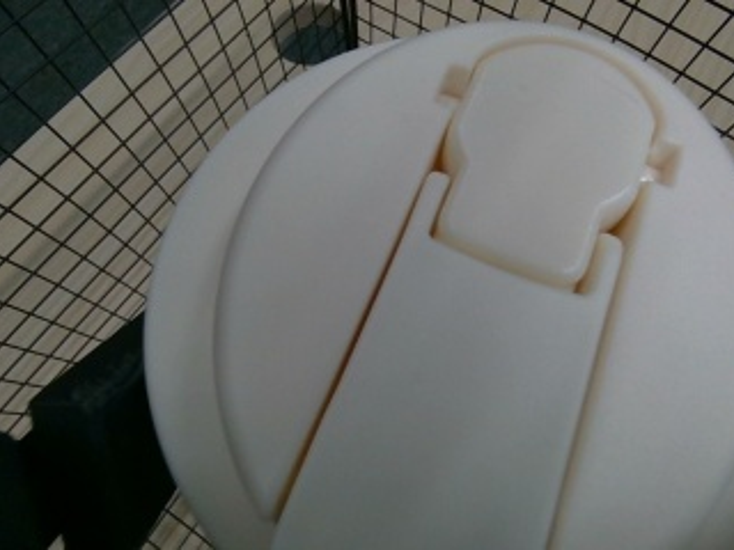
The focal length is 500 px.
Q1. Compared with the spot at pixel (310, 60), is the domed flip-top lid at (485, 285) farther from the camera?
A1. no

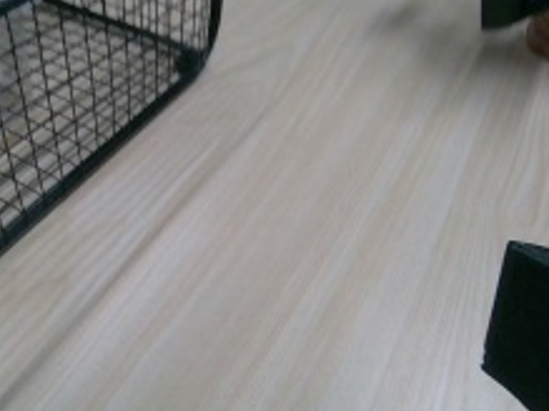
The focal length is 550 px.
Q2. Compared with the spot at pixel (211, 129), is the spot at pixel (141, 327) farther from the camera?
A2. no

